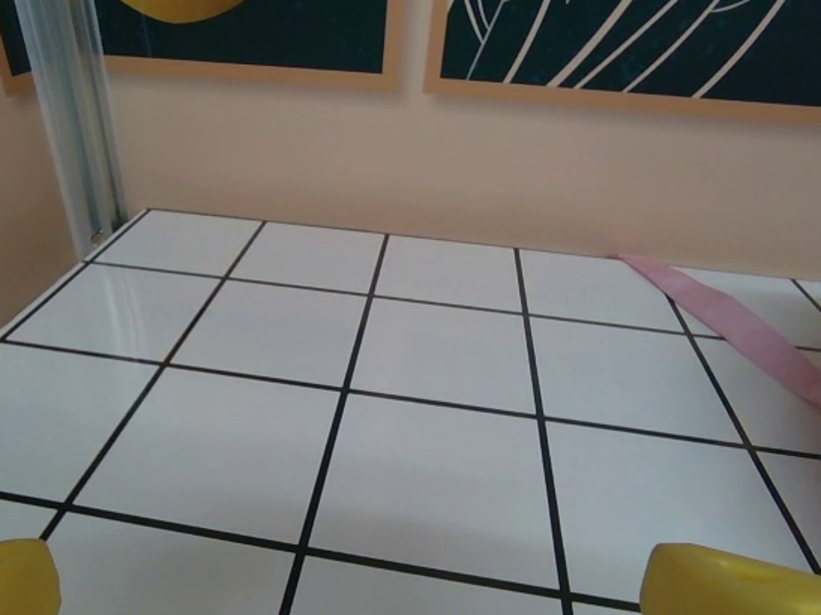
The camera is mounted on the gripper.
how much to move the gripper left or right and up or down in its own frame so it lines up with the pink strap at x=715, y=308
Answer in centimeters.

24 right; 7 down

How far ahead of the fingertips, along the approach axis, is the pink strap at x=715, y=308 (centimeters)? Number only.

29

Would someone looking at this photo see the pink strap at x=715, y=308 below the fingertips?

no

